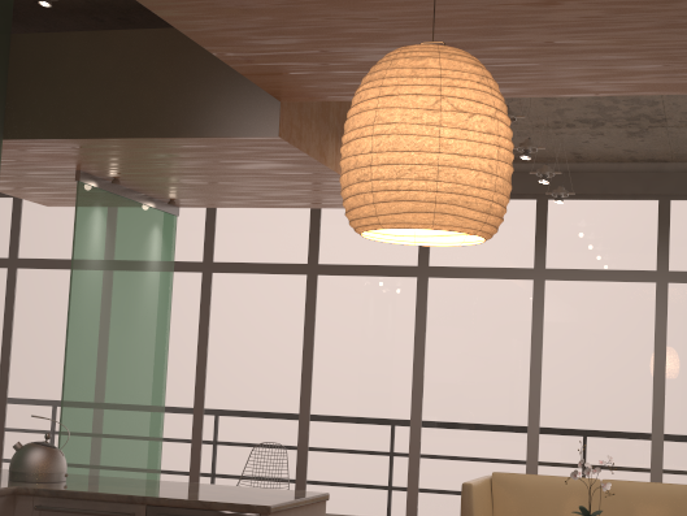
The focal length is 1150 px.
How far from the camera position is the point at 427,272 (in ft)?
32.6

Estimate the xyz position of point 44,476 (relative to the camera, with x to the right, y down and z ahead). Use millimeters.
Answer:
(-1371, 1005, 5329)

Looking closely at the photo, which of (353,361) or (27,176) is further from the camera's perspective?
(353,361)

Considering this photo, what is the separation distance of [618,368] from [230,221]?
147 inches

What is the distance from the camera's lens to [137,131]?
19.6 ft

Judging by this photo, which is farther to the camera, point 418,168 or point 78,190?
point 78,190

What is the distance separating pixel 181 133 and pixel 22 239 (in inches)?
230

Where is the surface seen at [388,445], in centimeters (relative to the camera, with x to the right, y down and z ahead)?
(39, 162, 987)

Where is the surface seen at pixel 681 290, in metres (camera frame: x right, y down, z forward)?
(2.77, 0.27, 9.26)

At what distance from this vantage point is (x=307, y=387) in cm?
1016

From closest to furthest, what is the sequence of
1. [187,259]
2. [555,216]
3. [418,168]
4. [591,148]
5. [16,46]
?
[418,168]
[16,46]
[591,148]
[555,216]
[187,259]

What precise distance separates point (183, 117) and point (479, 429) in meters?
4.75

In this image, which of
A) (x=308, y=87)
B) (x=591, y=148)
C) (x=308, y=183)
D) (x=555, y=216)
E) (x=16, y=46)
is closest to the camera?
(x=308, y=87)

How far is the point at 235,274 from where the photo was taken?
1052 cm

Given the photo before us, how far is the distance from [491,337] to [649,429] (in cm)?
152

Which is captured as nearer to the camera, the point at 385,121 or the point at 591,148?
the point at 385,121

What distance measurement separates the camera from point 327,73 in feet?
16.9

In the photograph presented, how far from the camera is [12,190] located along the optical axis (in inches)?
311

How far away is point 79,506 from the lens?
501 centimetres

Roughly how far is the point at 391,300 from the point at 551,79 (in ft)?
16.9

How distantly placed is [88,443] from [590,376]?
428cm

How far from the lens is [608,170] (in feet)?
31.4

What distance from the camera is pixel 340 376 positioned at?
10.1 metres
